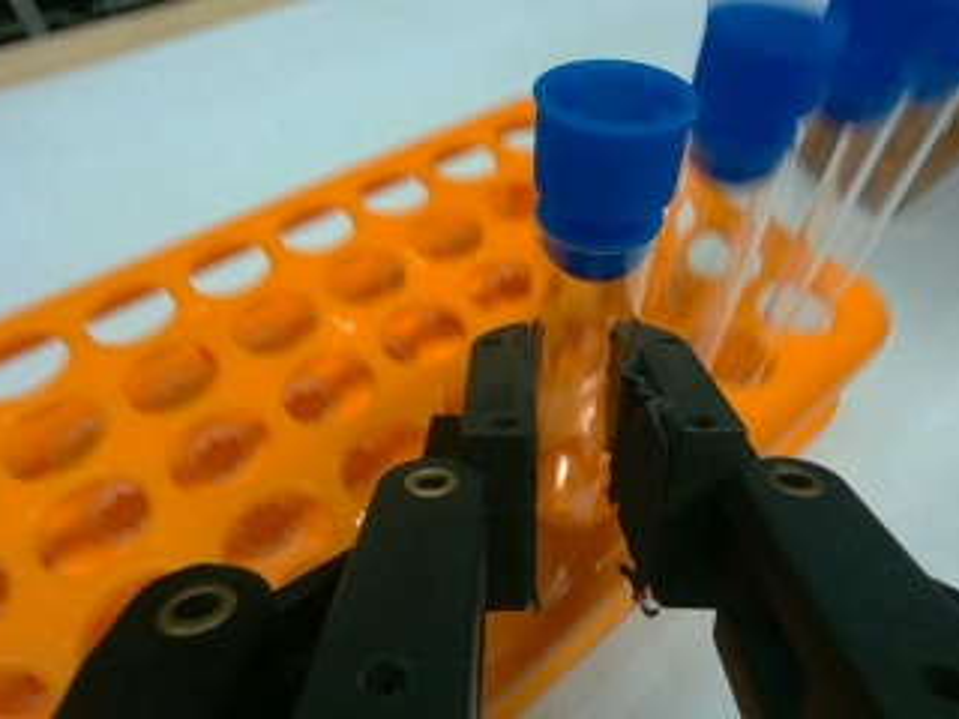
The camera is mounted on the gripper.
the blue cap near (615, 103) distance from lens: 5.9 cm
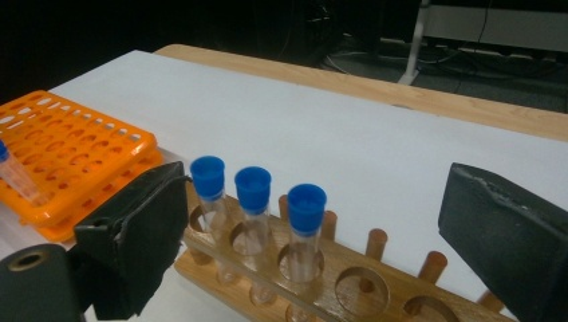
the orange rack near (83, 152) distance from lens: 28.4 cm
